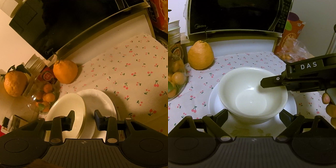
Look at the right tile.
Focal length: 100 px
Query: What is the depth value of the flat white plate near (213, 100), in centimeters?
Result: 17.3
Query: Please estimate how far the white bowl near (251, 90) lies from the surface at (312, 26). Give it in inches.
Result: 31.0
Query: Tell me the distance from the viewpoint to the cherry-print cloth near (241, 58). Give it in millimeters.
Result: 395
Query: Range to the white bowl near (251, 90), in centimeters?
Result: 19.3
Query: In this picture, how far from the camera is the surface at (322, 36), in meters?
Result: 0.535
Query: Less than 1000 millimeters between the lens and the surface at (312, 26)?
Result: yes
